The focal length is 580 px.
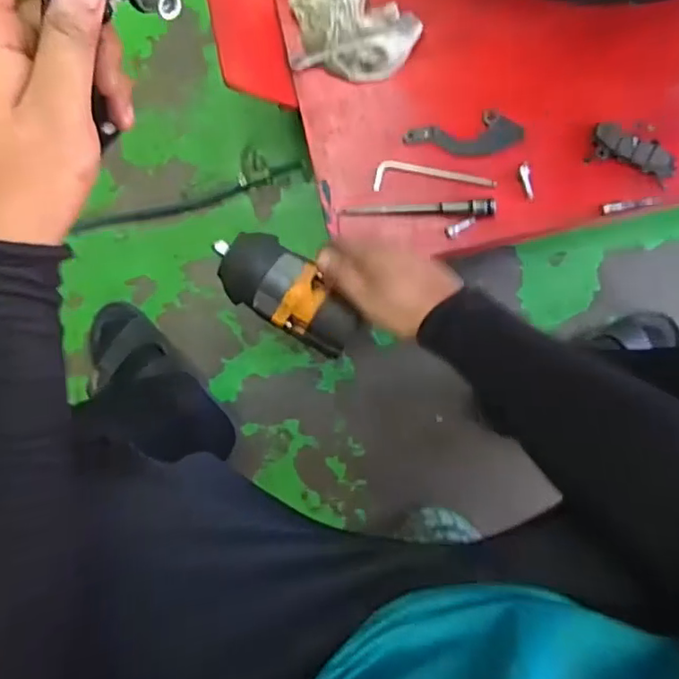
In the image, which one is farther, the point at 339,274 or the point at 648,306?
the point at 648,306

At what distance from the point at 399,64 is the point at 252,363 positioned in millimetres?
439

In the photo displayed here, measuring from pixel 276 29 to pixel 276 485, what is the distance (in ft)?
1.985

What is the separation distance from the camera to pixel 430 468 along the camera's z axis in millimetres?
836

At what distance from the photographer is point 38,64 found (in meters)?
0.222

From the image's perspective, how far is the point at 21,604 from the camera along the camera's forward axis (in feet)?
0.957

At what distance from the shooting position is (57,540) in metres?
0.304

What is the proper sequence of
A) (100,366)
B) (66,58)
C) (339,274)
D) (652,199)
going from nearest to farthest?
(66,58), (339,274), (652,199), (100,366)

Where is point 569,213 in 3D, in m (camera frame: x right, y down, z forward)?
(0.257, -0.146, 0.668)

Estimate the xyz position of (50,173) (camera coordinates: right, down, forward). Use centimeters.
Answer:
(-12.4, -7.2, 23.2)

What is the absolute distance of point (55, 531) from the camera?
30.4 centimetres

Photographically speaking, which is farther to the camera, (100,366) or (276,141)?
(276,141)

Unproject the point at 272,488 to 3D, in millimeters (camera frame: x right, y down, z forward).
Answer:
(-98, 203, 827)

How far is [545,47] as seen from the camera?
633mm

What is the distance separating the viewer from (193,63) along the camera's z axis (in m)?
0.832

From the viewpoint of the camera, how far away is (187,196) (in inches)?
33.43

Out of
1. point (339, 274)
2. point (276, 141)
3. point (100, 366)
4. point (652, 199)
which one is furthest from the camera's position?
point (276, 141)

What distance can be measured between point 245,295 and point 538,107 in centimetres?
39.6

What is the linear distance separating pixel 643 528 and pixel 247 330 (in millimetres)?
572

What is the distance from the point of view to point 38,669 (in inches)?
11.49

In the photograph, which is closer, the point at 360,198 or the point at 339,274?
the point at 339,274

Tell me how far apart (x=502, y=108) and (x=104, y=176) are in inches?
22.32

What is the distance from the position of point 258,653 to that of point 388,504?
0.458m
